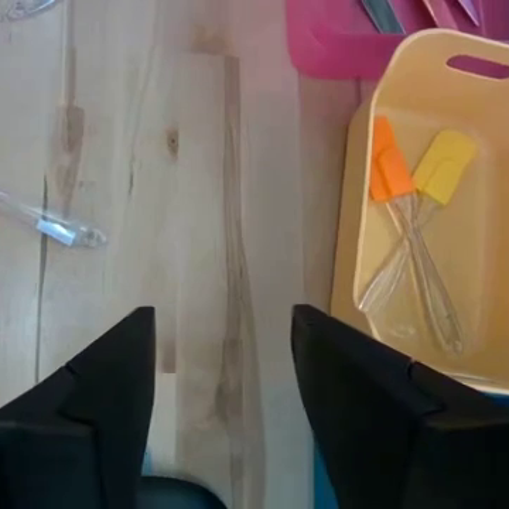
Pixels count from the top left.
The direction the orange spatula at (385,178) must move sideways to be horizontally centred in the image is left.
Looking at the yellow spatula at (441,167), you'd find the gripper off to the left in this shot.
